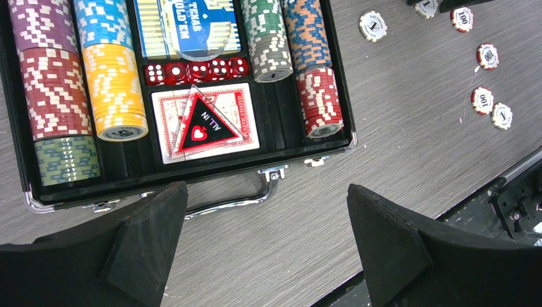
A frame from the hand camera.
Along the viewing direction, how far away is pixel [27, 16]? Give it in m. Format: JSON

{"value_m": 0.21}

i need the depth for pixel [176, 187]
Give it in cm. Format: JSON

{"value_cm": 13}

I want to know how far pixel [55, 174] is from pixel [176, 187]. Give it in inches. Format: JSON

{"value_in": 5}

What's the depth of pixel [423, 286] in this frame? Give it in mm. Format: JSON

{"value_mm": 75}

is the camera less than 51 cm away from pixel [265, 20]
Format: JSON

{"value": true}

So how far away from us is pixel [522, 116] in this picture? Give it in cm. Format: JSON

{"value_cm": 41}

